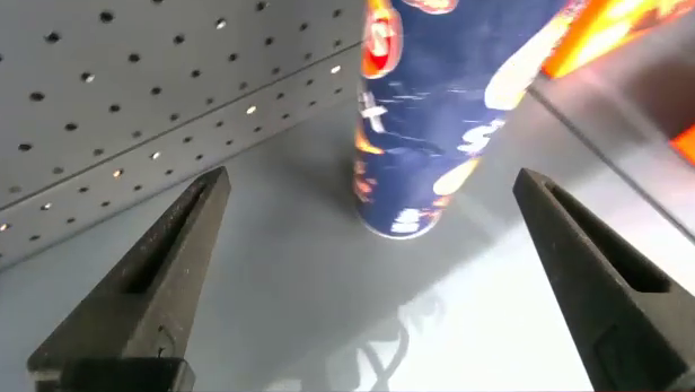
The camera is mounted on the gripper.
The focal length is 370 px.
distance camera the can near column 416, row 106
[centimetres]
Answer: 14.8
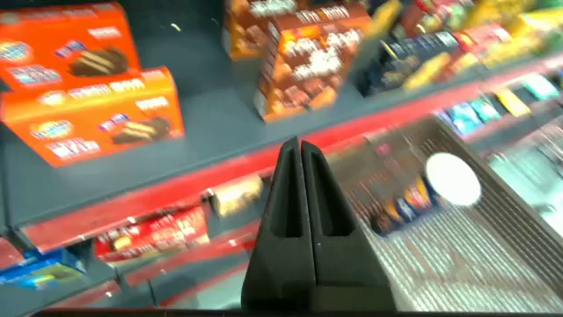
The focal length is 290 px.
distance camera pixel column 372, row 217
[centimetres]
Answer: 54.4
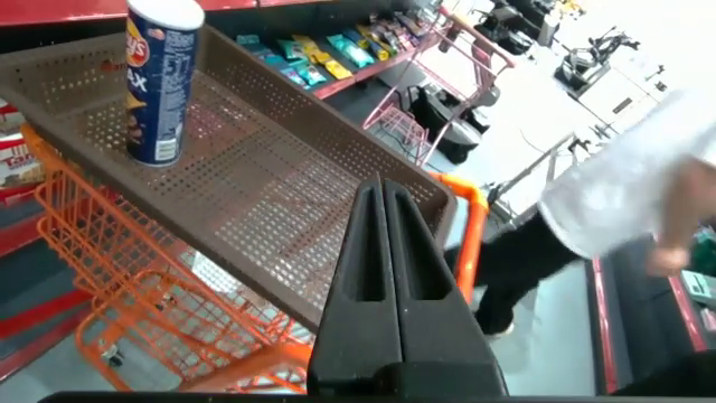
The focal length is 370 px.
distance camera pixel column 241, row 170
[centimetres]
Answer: 50.6
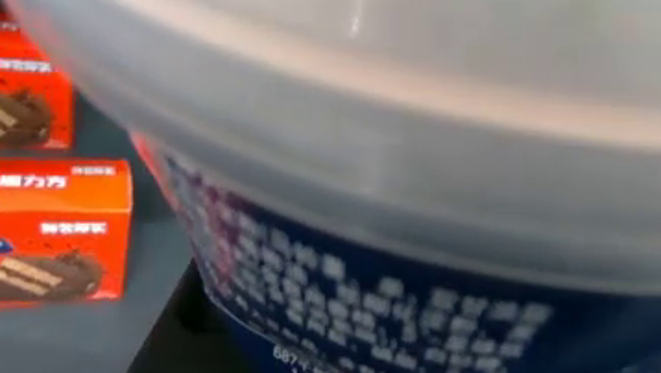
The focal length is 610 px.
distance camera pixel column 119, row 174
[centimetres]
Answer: 35.4
